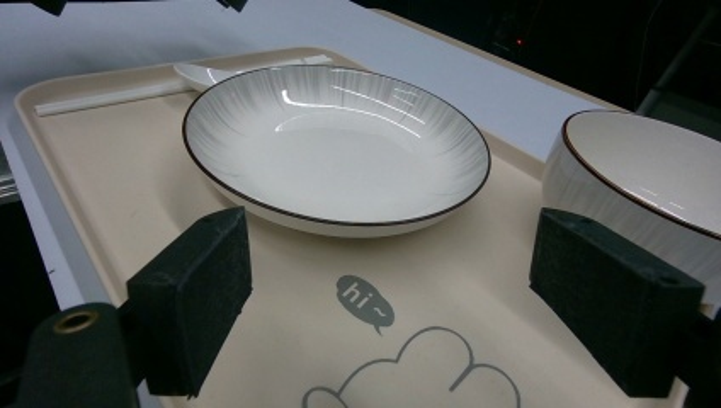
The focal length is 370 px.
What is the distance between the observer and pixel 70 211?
0.578 feet

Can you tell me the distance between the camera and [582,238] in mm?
83

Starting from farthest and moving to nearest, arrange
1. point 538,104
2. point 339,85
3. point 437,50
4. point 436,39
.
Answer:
point 436,39, point 437,50, point 538,104, point 339,85

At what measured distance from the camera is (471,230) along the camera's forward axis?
0.219 metres

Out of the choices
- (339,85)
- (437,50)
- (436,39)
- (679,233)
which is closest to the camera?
(679,233)

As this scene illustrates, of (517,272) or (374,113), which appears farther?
(374,113)

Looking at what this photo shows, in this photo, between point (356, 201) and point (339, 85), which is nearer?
point (356, 201)

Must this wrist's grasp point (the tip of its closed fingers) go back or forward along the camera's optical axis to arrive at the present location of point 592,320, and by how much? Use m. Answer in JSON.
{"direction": "back", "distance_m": 0.031}

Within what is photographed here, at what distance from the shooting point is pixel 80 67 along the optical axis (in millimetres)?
319

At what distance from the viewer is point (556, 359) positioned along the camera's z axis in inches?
6.30

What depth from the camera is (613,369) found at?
0.076m

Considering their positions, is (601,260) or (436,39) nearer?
(601,260)

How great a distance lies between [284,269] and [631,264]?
14.1cm

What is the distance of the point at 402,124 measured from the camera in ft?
0.967

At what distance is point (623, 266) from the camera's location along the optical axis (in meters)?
0.073

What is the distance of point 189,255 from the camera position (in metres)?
0.069

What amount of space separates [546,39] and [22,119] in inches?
72.58

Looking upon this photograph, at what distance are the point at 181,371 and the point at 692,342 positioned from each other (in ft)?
0.297

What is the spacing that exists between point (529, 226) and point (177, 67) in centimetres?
29.6

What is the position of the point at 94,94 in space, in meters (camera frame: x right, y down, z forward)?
(-0.203, -0.084, 0.280)

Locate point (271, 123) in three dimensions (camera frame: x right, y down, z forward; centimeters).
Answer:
(-6.7, -6.1, 27.9)

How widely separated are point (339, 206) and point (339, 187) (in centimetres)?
1.9

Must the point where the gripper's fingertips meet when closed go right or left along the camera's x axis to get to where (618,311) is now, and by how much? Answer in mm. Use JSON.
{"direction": "right", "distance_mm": 44}

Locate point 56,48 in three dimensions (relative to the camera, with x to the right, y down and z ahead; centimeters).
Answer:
(-28.1, -14.4, 34.1)

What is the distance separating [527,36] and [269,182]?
71.55 inches

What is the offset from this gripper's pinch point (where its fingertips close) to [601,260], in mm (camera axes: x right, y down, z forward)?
(43, 6, -34)

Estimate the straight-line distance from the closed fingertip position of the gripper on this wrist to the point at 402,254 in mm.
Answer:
87
